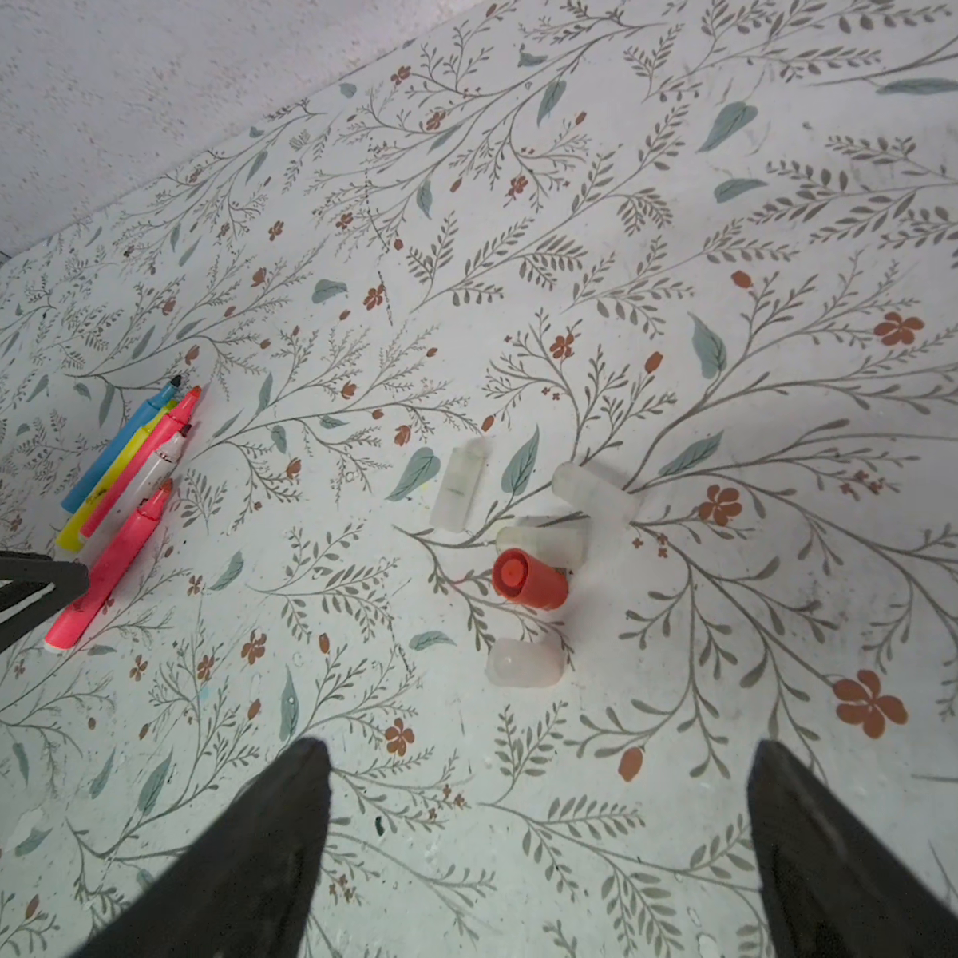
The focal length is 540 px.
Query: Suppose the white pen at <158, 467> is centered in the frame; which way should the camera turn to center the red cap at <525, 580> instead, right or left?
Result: right
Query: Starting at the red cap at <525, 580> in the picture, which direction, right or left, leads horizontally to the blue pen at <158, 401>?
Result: left
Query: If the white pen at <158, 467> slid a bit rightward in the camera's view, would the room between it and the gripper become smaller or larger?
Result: smaller
